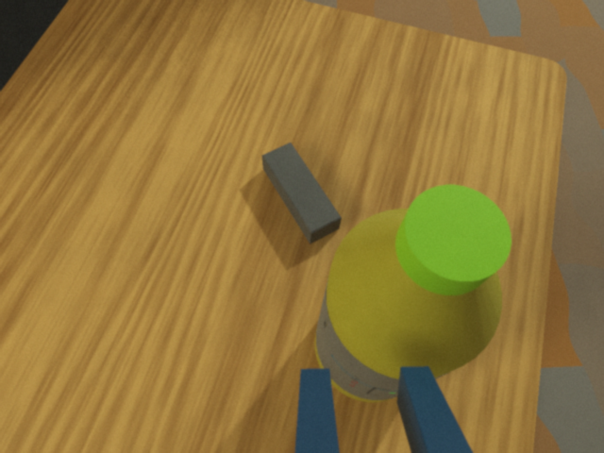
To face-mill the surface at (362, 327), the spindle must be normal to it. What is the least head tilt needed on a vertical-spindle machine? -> 59 degrees
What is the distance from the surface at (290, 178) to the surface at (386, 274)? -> 6 in
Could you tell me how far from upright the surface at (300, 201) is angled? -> 90 degrees
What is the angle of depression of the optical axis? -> 65 degrees
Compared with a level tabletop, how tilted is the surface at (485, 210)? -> 0 degrees
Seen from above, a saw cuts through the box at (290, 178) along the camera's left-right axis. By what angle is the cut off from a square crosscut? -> 33 degrees
